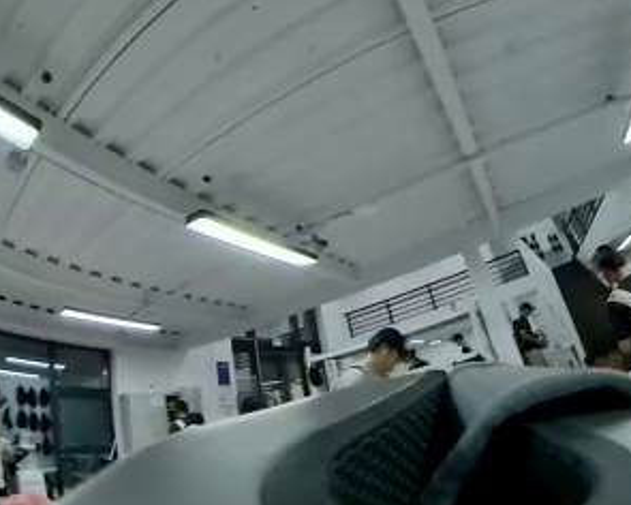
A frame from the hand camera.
From the viewpoint of this photo, pixel (311,287) is 471cm away.
Depth comparison of pixel (345,155) and pixel (236,63): the farther is pixel (345,155).
Pixel (405,170) is more remote from the camera than pixel (576,78) by 96cm.
